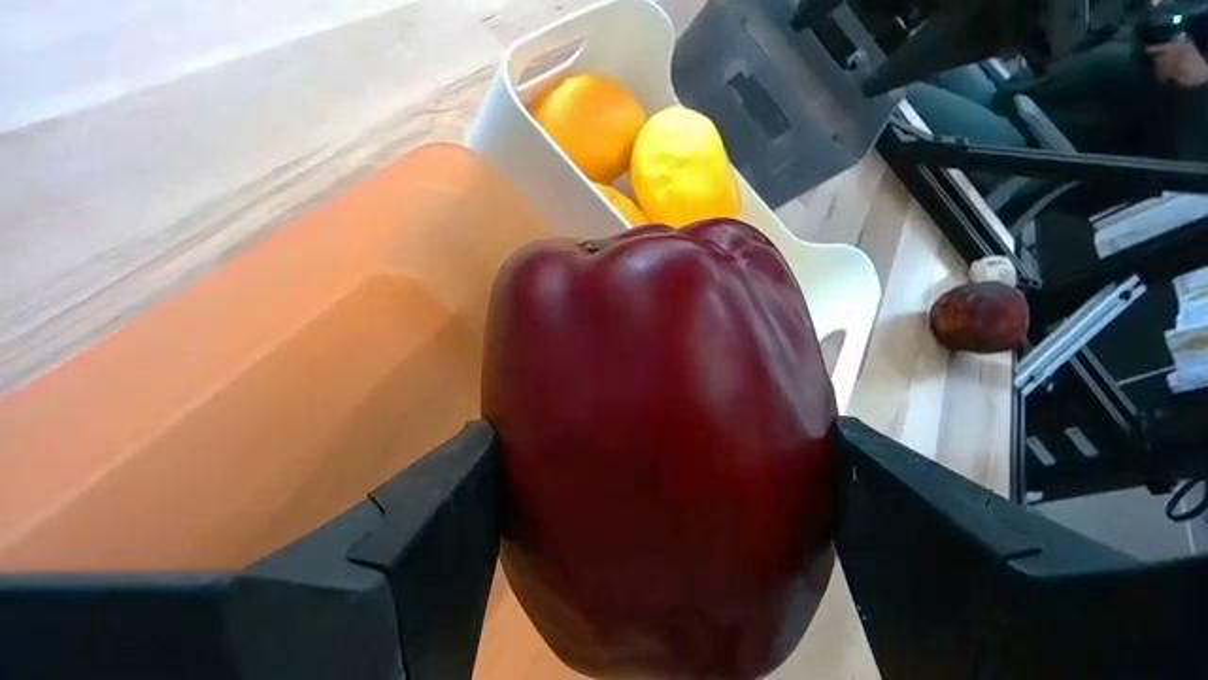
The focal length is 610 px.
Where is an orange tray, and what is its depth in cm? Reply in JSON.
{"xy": [229, 422], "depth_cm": 19.7}
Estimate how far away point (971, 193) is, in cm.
67.0
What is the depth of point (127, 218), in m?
0.203
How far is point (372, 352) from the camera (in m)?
0.233
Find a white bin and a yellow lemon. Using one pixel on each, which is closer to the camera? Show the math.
White bin: at (614, 38), depth ≈ 29.5 cm
Yellow lemon: at (682, 172), depth ≈ 26.7 cm
Compare the depths: 26.7 < 29.5
Closer: yellow lemon
